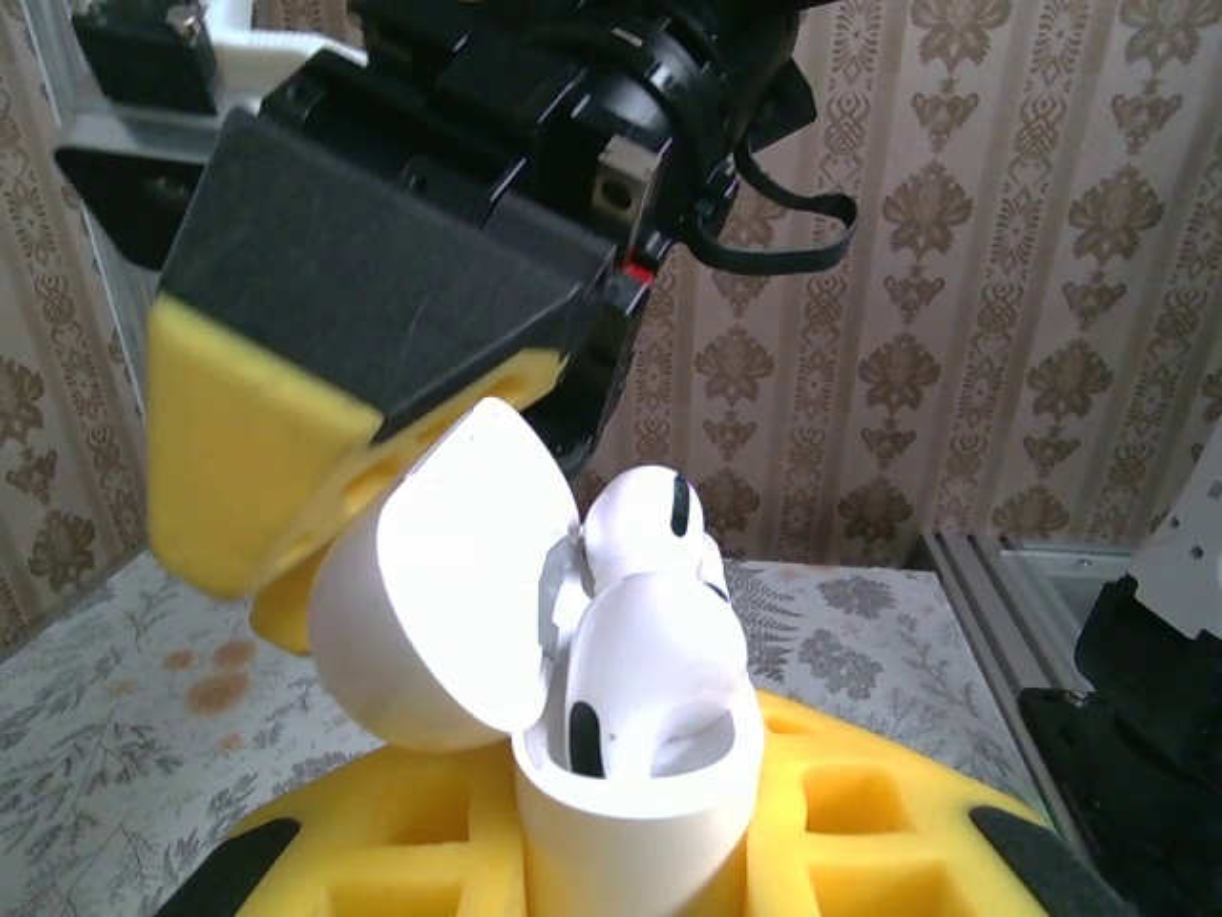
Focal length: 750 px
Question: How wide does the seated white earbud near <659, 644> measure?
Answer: ~0.6in

